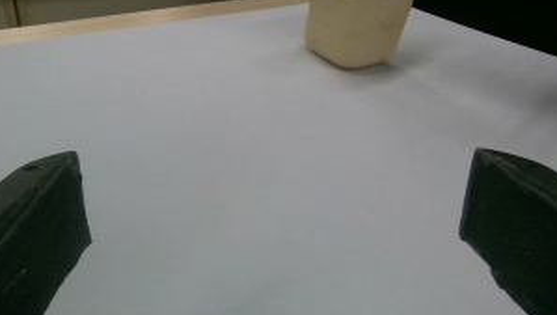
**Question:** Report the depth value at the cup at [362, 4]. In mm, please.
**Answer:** 381 mm

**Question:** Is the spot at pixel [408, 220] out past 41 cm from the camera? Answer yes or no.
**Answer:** no

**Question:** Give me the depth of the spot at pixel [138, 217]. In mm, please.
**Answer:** 218 mm

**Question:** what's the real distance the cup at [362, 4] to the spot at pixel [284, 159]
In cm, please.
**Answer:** 18.9 cm

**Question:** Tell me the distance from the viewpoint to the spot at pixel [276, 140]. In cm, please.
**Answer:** 30.1 cm

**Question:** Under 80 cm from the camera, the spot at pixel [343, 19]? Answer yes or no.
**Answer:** yes

